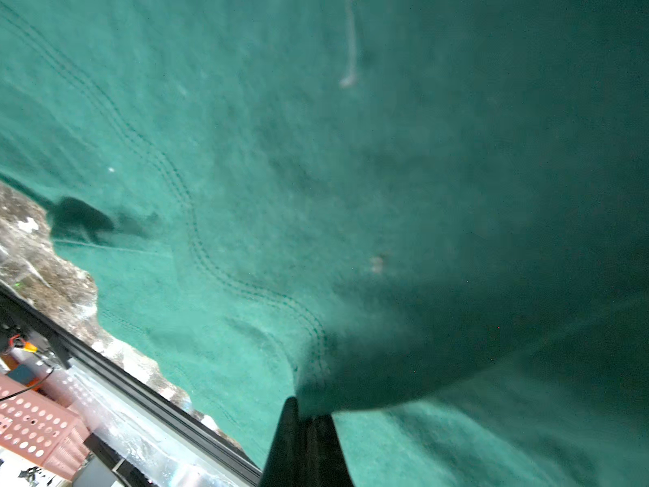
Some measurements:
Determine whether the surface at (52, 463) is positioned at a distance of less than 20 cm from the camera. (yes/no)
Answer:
no
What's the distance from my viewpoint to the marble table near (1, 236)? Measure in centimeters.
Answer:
19.7 cm
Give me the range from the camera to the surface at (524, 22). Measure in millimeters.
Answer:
44 mm
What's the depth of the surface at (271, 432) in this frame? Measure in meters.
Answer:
0.157 m
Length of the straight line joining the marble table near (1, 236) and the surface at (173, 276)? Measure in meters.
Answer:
0.215 m
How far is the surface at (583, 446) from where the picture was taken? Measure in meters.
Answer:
0.080 m
